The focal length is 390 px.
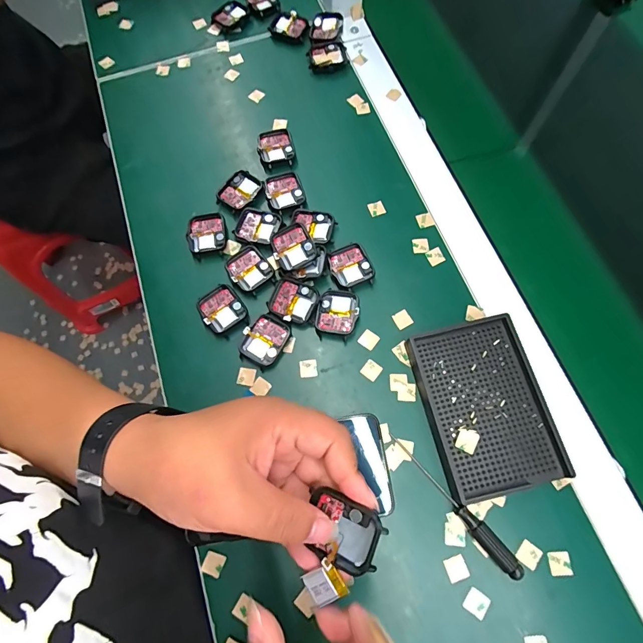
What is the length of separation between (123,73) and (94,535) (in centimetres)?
50.9

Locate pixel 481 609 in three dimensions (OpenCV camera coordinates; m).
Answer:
(0.117, 0.211, 0.283)

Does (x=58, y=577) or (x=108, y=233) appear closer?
(x=58, y=577)

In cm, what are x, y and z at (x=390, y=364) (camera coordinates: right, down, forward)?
(6.2, 3.8, 34.6)

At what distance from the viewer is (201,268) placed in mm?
383

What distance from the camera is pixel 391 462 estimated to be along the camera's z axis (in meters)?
0.319

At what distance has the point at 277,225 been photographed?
38.9 cm

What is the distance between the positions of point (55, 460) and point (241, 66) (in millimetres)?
469

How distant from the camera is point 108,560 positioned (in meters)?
0.241

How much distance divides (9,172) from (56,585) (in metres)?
0.642

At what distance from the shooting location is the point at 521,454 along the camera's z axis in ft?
1.003

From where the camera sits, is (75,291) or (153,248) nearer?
(153,248)

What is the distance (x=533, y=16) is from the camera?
1.268 m

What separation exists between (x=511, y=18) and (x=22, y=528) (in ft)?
5.823

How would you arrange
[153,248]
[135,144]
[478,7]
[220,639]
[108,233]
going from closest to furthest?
[220,639]
[153,248]
[135,144]
[108,233]
[478,7]

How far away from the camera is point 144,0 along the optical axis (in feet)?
1.699

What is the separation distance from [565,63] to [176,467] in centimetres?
89.8

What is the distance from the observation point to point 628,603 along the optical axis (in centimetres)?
28.0

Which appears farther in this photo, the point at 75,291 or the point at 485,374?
the point at 75,291

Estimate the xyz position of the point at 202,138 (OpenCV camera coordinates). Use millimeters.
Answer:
(-135, -207, 436)

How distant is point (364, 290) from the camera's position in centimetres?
36.6

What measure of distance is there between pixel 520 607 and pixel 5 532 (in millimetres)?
335

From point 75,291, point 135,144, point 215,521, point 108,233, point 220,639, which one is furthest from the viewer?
point 75,291
